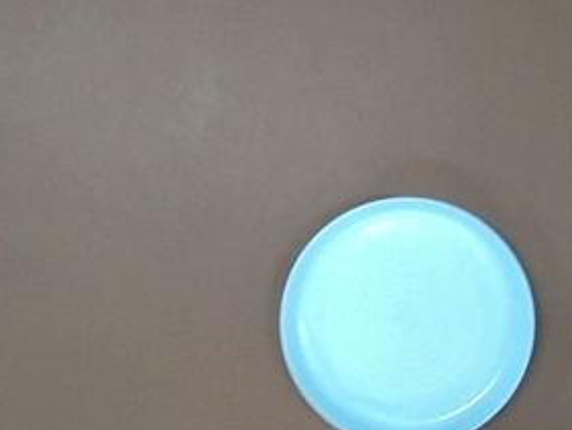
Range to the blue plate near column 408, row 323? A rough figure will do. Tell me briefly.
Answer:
Looks like 23 in.
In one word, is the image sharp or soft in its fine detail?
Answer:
Soft
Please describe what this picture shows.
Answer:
The picture shows a round, light blue plate resting on a plain brownish-grey surface.
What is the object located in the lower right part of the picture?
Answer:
It is a light blue plate.
